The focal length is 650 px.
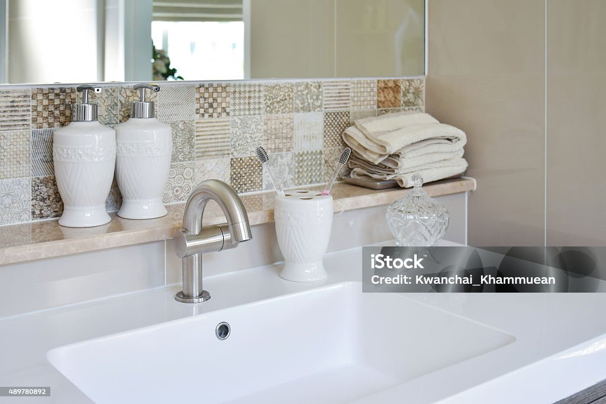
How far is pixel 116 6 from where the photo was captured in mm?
1151

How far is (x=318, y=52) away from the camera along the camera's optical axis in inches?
56.7

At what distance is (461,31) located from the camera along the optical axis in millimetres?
1540

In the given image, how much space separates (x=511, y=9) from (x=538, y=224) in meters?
0.48

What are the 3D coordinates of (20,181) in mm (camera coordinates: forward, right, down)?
(1113, -486, -35)

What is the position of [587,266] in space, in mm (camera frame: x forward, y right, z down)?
(1333, 586, 134)

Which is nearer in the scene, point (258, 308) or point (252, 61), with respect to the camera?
point (258, 308)

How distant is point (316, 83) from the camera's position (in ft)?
4.75

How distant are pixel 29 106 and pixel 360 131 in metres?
0.70

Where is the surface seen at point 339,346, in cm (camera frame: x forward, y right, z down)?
(118, 7, 26)

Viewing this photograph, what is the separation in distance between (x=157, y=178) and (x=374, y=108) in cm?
62

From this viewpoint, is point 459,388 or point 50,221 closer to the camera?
point 459,388

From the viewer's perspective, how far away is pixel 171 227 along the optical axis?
113 cm

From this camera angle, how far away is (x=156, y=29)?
1.22 meters

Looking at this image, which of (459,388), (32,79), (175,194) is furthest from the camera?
(175,194)

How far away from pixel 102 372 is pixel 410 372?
491 mm

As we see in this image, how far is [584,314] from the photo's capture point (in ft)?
3.50

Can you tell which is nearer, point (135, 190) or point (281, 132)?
point (135, 190)

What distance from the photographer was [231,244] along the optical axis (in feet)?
3.59

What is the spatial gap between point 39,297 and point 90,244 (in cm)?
12

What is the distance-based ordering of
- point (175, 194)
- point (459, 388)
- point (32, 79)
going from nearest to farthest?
point (459, 388) → point (32, 79) → point (175, 194)

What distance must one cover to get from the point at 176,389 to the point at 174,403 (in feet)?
0.07

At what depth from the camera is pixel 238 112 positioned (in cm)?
133
